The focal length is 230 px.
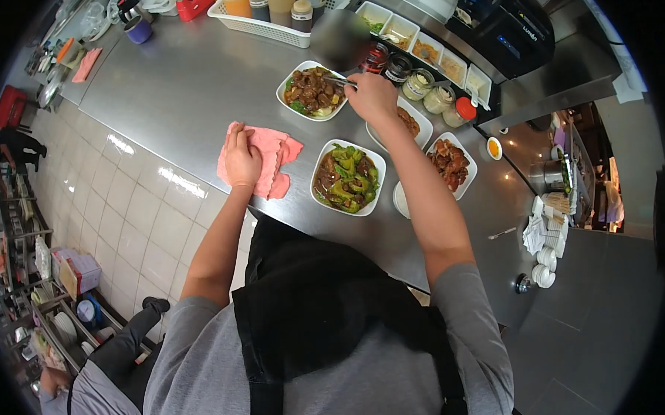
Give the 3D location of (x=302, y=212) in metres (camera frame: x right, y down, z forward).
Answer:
(-0.067, 0.011, 0.512)

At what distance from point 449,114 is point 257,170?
1.734 ft

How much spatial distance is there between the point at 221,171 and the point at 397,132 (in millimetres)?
377

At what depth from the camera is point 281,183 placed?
503mm

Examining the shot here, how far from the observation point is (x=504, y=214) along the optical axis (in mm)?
645

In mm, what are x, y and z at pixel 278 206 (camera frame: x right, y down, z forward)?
(-121, -4, 505)

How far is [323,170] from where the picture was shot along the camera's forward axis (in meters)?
0.49

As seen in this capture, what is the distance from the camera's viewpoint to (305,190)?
1.682ft

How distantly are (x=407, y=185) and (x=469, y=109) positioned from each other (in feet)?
1.18

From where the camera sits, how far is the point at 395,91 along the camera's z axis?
35.4 cm

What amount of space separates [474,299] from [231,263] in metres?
0.38

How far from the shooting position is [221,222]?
1.210 ft

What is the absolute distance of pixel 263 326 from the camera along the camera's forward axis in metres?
0.18

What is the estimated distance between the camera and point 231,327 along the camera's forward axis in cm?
18.2

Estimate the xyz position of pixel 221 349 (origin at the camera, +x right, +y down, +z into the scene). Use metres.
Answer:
(-0.100, 0.128, 0.159)

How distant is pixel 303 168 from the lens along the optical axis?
51.5 cm
